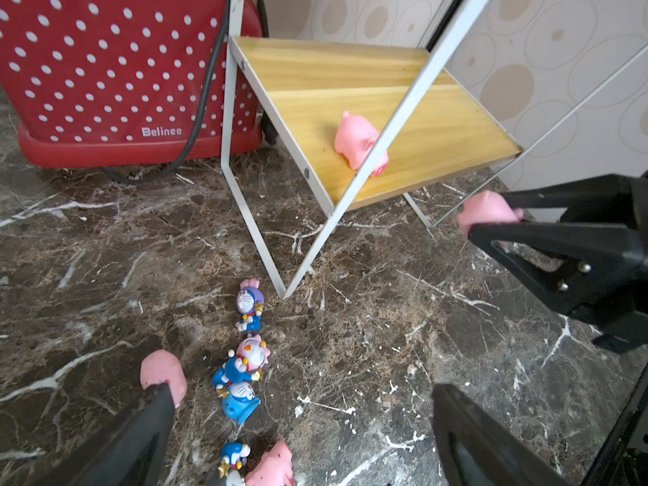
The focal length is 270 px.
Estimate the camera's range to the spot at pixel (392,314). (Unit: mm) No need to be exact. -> By my estimate, the spot at pixel (392,314) is 363 mm from the camera.
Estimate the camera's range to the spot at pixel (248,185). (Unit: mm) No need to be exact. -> By my estimate, the spot at pixel (248,185) is 380 mm from the camera.
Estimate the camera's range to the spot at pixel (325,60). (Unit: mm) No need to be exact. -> By my estimate, the spot at pixel (325,60) is 291 mm from the camera.
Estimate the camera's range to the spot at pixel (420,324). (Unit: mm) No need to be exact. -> By my estimate, the spot at pixel (420,324) is 373 mm from the camera.
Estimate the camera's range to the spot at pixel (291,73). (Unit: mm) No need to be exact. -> By my estimate, the spot at pixel (291,73) is 258 mm from the camera.
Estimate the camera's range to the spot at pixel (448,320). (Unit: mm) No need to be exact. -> By my estimate, the spot at pixel (448,320) is 392 mm from the camera.
